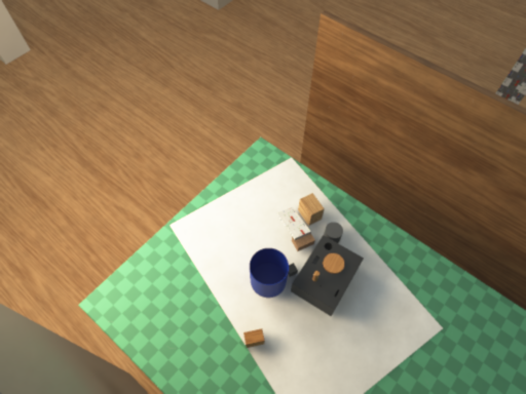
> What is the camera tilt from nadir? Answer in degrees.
roughly 31 degrees
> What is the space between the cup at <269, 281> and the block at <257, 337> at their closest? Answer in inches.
roughly 3 inches
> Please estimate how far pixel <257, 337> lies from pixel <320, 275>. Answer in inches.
roughly 8 inches
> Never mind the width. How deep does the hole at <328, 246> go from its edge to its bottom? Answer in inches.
roughly 1 inch
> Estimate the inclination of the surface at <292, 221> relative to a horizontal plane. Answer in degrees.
roughly 16 degrees
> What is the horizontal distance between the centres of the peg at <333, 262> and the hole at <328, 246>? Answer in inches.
roughly 2 inches
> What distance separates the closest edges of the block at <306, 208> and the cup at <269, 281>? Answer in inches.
roughly 5 inches
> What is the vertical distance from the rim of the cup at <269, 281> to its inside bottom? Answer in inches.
roughly 4 inches
